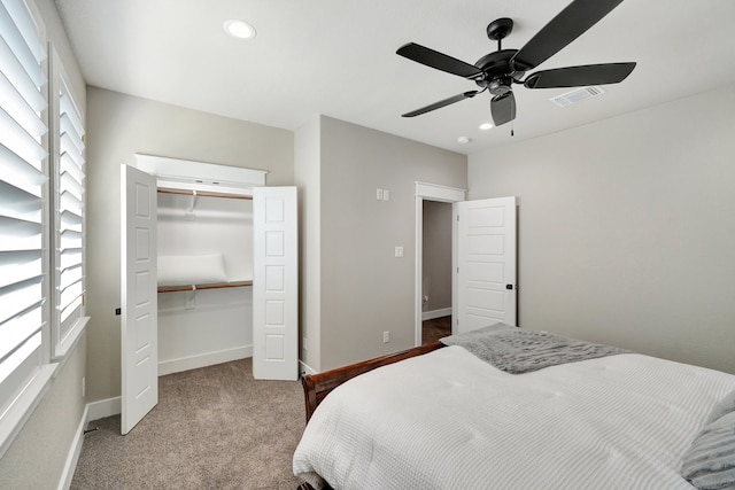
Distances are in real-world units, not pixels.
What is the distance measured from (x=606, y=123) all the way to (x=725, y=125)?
84cm

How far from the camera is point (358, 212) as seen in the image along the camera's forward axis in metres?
3.39

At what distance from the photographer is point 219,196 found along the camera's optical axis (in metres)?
3.24

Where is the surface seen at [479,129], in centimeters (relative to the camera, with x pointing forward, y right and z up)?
(352, 127, 132)

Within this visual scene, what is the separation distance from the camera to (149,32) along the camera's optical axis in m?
1.92

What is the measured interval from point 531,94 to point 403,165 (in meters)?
1.52

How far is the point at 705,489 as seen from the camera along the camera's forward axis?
842 mm

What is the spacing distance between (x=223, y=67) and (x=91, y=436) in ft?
9.40

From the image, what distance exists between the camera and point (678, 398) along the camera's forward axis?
141 centimetres

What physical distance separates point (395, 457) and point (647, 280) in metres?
3.18

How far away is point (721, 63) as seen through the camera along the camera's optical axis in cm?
222

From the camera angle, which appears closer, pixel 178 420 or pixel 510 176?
pixel 178 420

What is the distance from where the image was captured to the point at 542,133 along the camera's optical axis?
362 centimetres

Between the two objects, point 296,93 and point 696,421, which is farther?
point 296,93

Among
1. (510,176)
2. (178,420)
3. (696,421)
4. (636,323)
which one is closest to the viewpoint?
(696,421)

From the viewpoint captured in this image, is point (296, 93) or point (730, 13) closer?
point (730, 13)

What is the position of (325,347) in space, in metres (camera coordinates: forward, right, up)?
(3.13, -0.42, -1.03)

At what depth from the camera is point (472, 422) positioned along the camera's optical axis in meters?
1.20

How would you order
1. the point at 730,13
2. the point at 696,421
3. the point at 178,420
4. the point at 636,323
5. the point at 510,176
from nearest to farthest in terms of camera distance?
the point at 696,421
the point at 730,13
the point at 178,420
the point at 636,323
the point at 510,176

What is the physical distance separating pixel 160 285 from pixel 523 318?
407 centimetres

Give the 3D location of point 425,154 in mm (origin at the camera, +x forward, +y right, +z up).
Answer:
(4039, 758, 1185)

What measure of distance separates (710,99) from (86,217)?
5.25 m

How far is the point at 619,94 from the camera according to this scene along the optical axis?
105 inches
